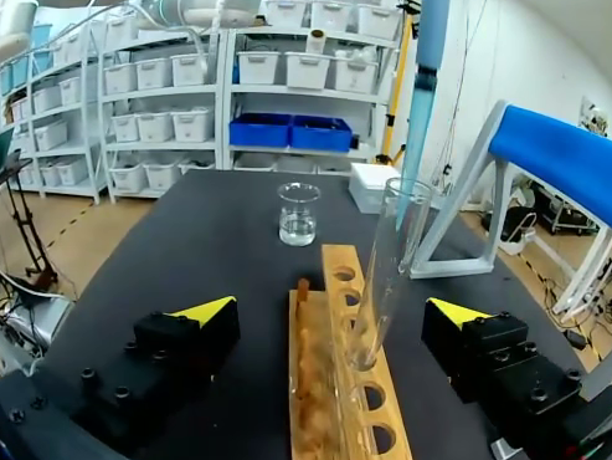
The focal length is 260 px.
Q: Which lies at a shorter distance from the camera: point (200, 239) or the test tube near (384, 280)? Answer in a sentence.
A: When point (200, 239) and the test tube near (384, 280) are compared by distance to the camera, the closer is the test tube near (384, 280).
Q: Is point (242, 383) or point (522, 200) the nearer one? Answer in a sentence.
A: Of point (242, 383) and point (522, 200), the shallower in depth is point (242, 383).
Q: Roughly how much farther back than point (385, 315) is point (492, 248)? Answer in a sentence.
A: Point (492, 248) sits deeper in the scene than point (385, 315), by 21.4 cm.
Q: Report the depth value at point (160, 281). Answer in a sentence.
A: The camera sees point (160, 281) at a depth of 31.8 cm.
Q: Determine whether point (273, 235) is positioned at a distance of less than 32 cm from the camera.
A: No
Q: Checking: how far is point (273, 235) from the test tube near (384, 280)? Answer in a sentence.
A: Measured in 3D, the distance from point (273, 235) to the test tube near (384, 280) is 33.2 cm.
